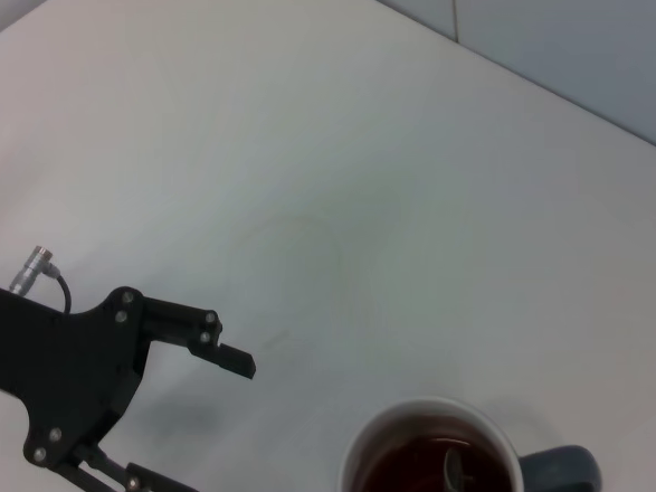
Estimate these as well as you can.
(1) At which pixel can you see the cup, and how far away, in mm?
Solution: [419, 445], 338mm
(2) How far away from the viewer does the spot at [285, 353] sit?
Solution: ~434mm
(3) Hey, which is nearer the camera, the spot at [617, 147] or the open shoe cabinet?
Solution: not visible
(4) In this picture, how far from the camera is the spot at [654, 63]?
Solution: ~406mm
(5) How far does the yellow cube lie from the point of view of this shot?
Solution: yellow cube not visible
